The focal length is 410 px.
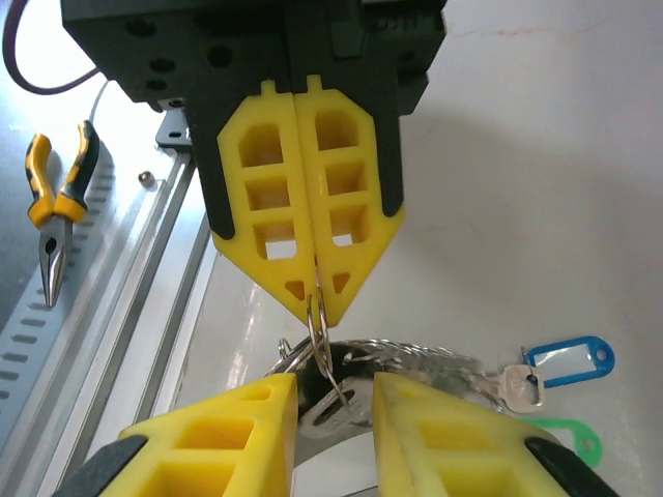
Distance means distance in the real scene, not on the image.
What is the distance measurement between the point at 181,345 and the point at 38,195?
15.8 centimetres

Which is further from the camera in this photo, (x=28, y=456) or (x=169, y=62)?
(x=28, y=456)

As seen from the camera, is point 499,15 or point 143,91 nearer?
point 143,91

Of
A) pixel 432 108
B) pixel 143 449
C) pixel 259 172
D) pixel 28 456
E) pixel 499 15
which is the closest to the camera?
pixel 143 449

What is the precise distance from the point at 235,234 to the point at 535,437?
0.08 meters

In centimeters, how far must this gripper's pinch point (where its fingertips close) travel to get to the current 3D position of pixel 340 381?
1.9

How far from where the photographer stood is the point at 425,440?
0.229 ft

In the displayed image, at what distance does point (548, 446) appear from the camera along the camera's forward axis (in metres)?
0.06

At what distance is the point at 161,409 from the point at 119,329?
6.0 centimetres

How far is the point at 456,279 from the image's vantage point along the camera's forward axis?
0.25 metres

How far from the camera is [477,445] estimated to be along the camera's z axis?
0.07 metres

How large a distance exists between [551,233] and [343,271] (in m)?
0.20

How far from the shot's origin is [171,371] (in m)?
0.24

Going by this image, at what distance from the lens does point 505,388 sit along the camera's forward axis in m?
0.21

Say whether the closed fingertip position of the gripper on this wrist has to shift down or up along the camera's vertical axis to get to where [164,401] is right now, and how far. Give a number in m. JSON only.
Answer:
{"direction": "down", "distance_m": 0.054}

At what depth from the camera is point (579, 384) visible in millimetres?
214

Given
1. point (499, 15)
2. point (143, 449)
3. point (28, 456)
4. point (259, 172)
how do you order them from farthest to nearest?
1. point (499, 15)
2. point (28, 456)
3. point (259, 172)
4. point (143, 449)

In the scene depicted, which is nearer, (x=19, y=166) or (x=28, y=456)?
(x=28, y=456)

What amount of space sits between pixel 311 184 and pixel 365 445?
16.2 centimetres

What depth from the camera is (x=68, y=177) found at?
0.965 ft

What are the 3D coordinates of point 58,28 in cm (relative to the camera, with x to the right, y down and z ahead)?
(-28.8, -23.4, 42.9)

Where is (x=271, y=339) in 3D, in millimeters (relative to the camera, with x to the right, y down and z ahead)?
(-34, 54, 243)

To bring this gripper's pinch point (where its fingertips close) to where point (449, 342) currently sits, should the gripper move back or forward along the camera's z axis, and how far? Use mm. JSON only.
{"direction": "forward", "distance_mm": 138}

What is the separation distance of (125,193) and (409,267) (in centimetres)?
21.8

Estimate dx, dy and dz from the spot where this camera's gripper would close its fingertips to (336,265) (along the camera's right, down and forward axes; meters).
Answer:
(0.000, -0.029, 0.014)

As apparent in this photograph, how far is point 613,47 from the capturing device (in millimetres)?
335

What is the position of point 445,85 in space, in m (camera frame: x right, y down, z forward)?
(0.095, -0.134, 0.332)
